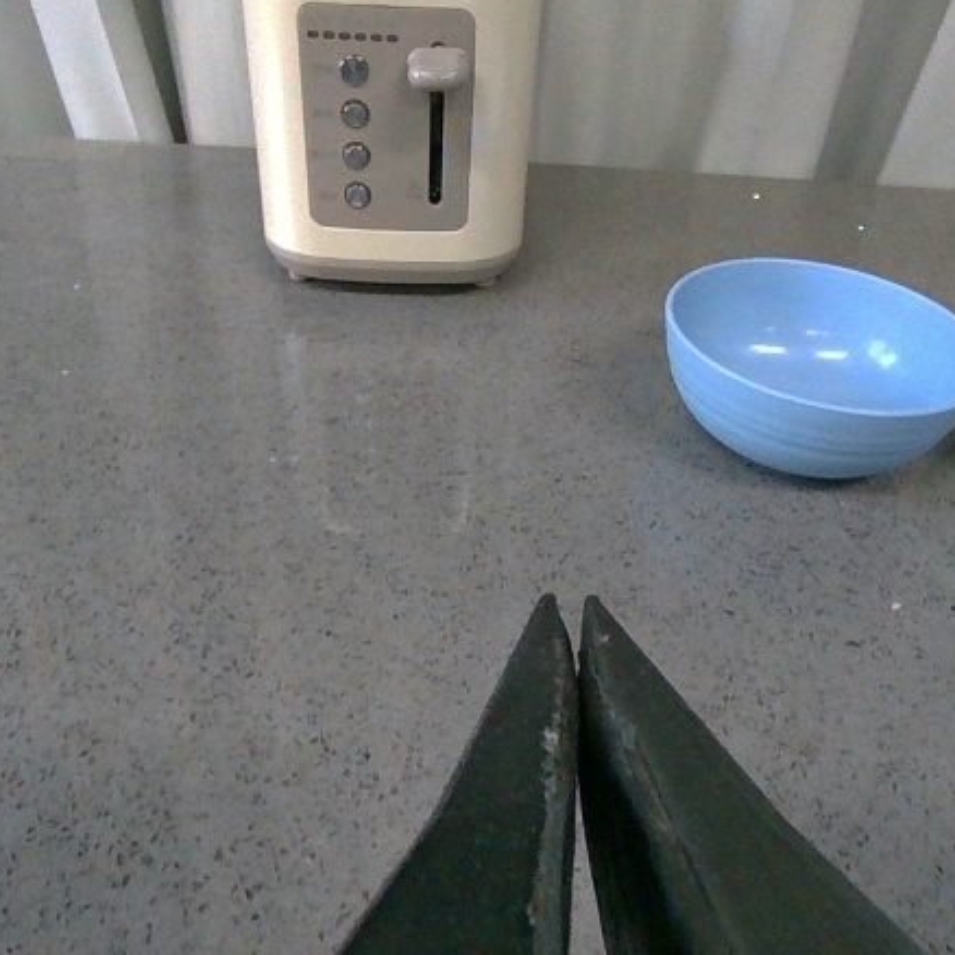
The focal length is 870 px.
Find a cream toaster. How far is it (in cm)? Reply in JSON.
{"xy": [391, 22], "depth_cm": 40.6}
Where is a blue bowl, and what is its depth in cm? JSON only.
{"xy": [827, 371], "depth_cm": 41.6}
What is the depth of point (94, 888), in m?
0.219
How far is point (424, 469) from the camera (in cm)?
36.9
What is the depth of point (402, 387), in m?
0.421
